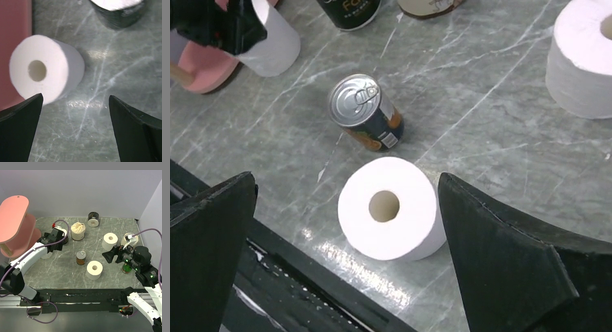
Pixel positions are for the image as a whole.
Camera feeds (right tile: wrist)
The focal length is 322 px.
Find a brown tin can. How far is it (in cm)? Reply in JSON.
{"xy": [366, 113], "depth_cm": 38.8}
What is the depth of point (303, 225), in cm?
49.5
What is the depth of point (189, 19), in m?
0.357
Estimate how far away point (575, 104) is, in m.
0.374
